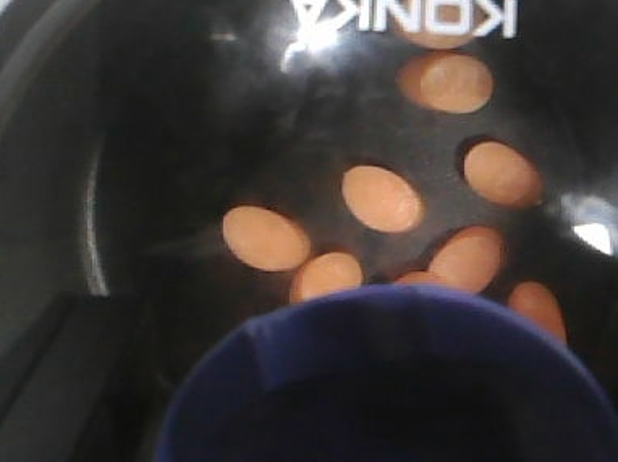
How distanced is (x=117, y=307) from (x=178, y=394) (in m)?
0.014

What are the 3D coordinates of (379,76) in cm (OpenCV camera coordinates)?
(1.9, -4.2, 21.2)

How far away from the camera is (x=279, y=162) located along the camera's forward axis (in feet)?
0.721

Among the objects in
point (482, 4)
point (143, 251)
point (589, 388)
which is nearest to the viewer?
point (589, 388)

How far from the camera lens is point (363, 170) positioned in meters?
0.227

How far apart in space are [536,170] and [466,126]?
24mm

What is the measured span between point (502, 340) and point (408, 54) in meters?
0.128

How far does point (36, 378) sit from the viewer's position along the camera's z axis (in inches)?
3.59

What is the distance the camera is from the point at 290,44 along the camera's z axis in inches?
8.17

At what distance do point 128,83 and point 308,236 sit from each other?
0.066m

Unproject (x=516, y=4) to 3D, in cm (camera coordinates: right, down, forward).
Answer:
(5.4, -5.9, 20.1)

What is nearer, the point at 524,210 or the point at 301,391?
the point at 301,391

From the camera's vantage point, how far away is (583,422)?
9.6 cm

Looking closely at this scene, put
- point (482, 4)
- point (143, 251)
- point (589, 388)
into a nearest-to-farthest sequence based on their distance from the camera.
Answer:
point (589, 388), point (482, 4), point (143, 251)

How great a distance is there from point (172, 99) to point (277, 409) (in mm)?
128

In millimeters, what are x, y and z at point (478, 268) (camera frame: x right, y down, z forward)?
(50, 11, 231)

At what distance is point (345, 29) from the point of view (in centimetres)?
20.6

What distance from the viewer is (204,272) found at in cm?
22.5

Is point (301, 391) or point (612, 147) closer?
point (301, 391)

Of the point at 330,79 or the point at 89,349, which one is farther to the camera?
the point at 330,79

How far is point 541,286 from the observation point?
0.224 metres

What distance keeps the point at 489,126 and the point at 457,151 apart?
0.012m

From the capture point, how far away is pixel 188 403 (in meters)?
0.103
